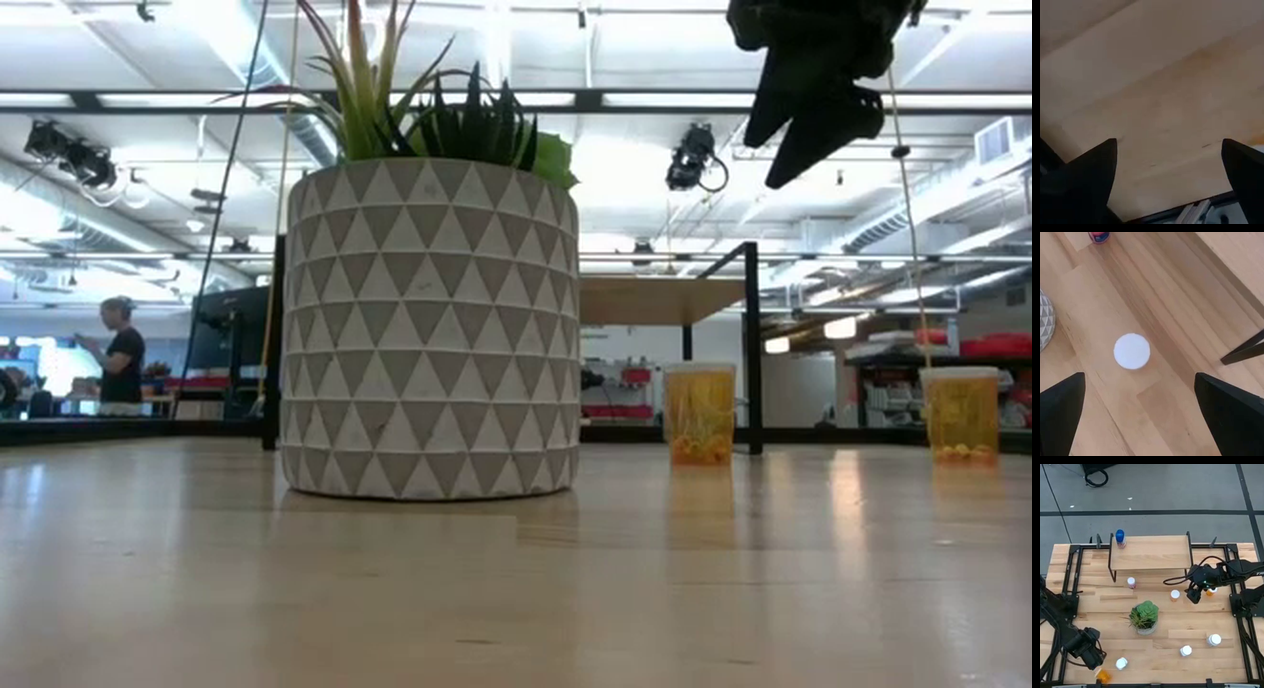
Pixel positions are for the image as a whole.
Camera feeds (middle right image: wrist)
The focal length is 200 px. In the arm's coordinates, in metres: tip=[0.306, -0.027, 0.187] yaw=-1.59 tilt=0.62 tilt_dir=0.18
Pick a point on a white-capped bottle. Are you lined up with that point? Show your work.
White-capped bottle: pixel (1132, 351)
Spot straight below the gripper: (1149, 390)
Gap right in the picture ≈ -0.018 m
Gap up in the picture ≈ 0.045 m
Picture right, in the arm's axes = (cos(yaw), sin(yaw)) = (cos(-1.59), sin(-1.59)) = (-0.019, -1.000)
Picture up, in the arm's axes = (-sin(yaw), cos(yaw)) = (1.000, -0.019)
Move = gap right × picture right + gap up × picture up = -0.018 × (-0.019, -1.000) + 0.045 × (1.000, -0.019) = (0.045, 0.017) m
New position = tip + move = (0.306, -0.027) + (0.045, 0.017) = (0.351, -0.010) m
Length of the move = √(0.045² + 0.017²) = 0.048 m
Lined up (within 0.02 m)? 0.048 ≥ 0.02, so no
